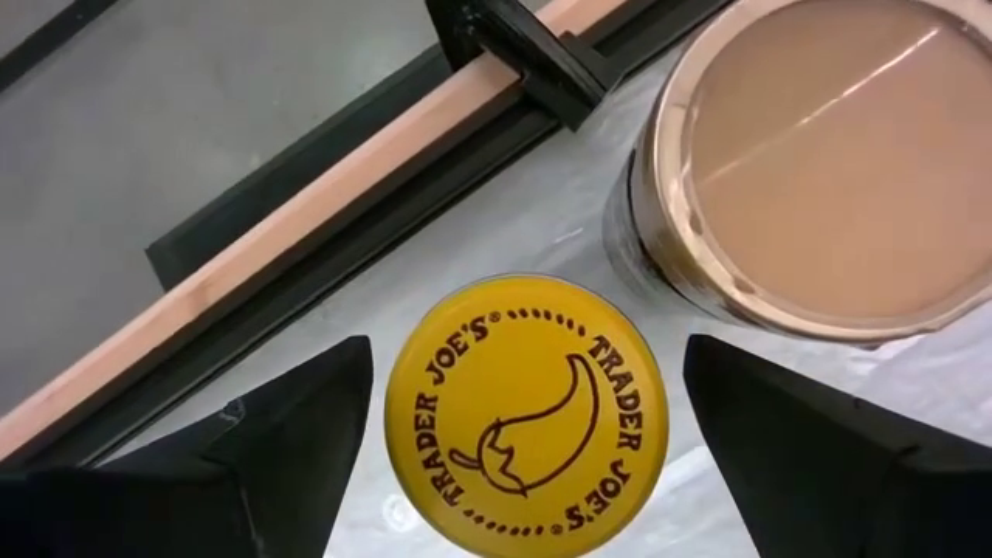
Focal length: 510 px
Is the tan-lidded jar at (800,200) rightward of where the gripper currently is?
yes
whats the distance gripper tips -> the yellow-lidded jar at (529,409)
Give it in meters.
Something like 0.03 m.
